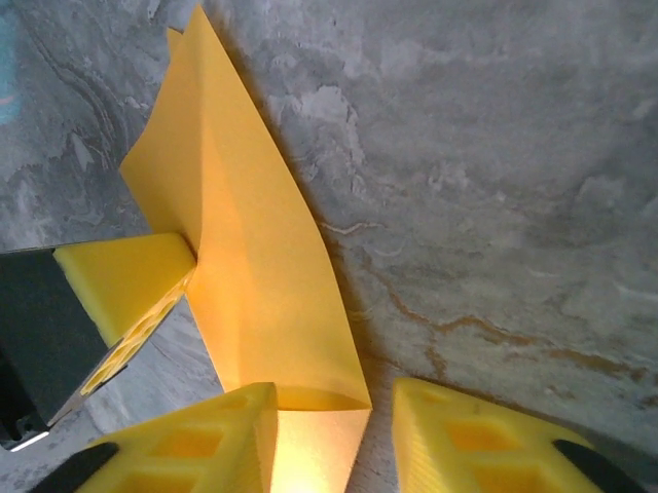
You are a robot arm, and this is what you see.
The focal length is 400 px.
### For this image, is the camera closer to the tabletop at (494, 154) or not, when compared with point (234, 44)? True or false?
true

